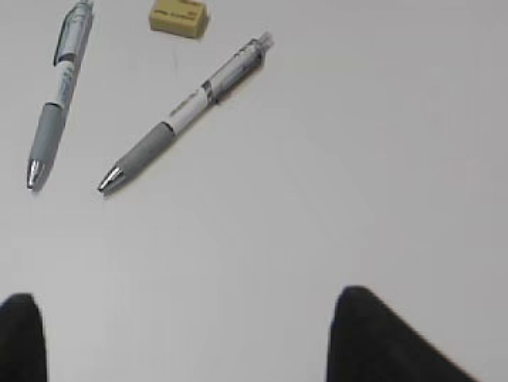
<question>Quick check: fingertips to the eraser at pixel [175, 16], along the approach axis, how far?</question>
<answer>Approx. 13.5 in.</answer>
